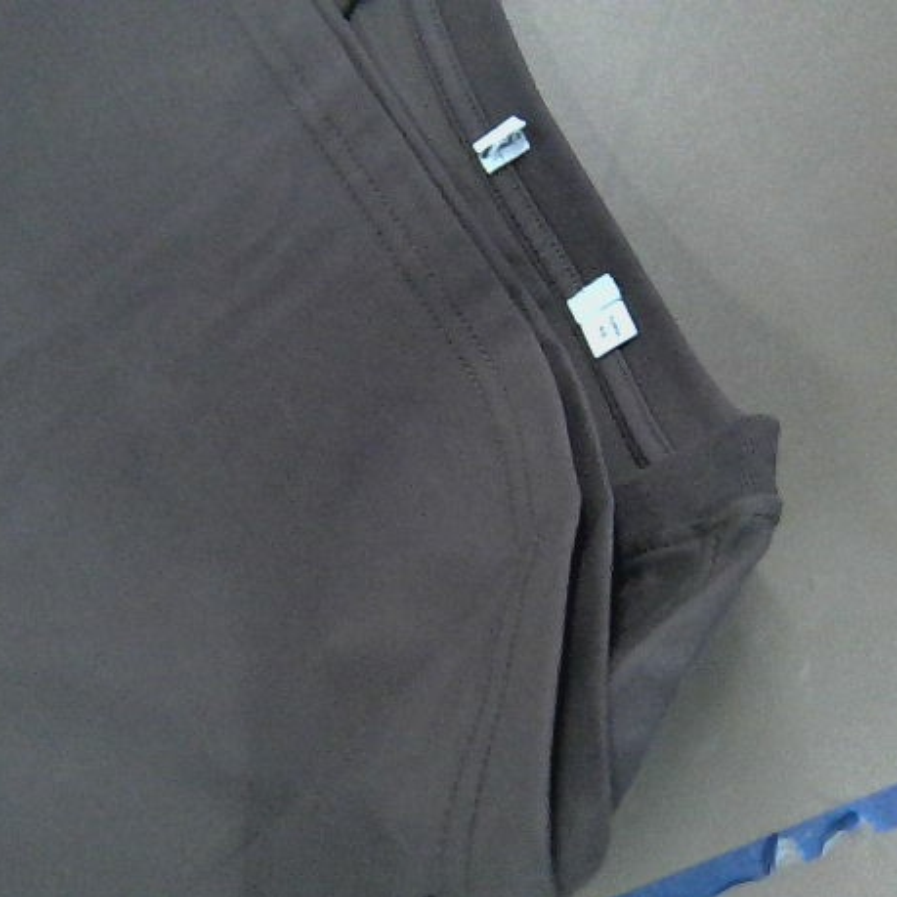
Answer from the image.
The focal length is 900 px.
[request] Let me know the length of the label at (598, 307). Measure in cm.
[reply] 1.7
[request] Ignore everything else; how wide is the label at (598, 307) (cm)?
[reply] 1.2
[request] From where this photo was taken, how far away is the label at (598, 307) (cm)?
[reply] 22.9
